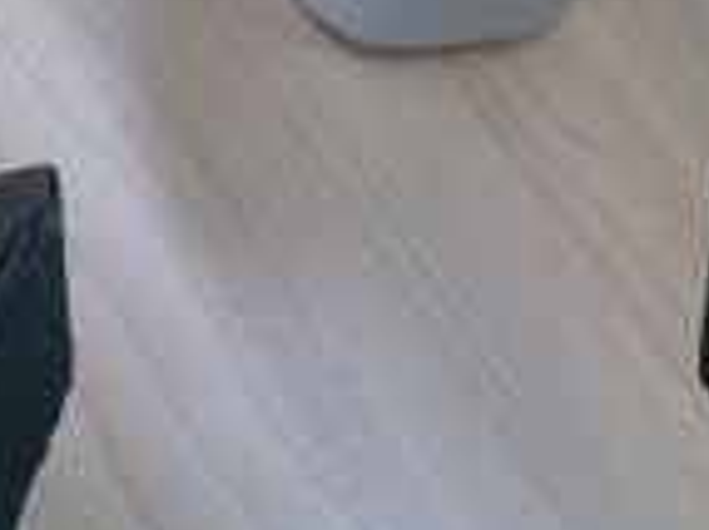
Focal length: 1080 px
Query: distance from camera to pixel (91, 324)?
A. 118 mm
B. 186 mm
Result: B.
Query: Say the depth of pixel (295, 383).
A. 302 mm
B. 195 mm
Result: B.
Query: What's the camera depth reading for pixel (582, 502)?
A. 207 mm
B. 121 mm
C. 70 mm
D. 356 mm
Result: A.
